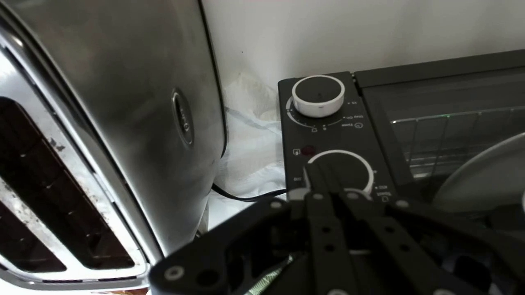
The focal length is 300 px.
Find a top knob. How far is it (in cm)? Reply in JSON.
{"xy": [318, 90], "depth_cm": 24.1}
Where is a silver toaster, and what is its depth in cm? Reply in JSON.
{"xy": [113, 127], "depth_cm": 14.3}
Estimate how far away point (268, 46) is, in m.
0.290
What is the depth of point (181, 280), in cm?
8.3
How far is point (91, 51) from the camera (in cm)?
13.4
